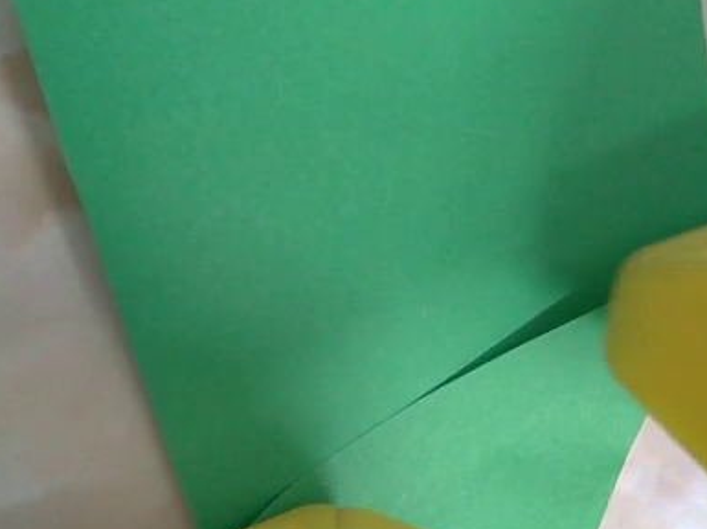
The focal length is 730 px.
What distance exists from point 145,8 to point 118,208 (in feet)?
0.07

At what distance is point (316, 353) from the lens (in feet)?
0.29

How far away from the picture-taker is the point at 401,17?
8.6 cm

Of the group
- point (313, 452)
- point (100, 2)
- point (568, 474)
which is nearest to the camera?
point (100, 2)

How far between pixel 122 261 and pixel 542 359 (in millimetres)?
64

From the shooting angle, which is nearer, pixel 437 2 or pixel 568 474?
pixel 437 2

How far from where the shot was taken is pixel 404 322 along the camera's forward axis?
0.09m

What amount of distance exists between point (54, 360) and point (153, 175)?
21 mm

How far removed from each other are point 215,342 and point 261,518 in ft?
0.08

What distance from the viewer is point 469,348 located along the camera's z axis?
10.1 cm

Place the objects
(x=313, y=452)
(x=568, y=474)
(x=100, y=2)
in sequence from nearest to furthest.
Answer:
(x=100, y=2) < (x=313, y=452) < (x=568, y=474)

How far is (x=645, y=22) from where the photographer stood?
0.347 feet

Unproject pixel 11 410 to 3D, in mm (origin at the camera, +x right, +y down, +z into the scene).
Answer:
(-34, 15, 71)

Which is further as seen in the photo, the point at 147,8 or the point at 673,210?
the point at 673,210

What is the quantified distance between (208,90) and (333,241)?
0.02 m

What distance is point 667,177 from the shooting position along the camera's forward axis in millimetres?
114

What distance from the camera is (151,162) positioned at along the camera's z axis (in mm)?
74

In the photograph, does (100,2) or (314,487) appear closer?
(100,2)

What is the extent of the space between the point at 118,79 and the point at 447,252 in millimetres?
46

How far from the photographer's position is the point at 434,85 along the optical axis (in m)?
0.09

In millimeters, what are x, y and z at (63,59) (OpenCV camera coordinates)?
(-27, -19, 67)

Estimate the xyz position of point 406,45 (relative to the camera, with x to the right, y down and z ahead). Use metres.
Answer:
(0.006, -0.026, 0.087)

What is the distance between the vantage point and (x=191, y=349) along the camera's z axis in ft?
0.26
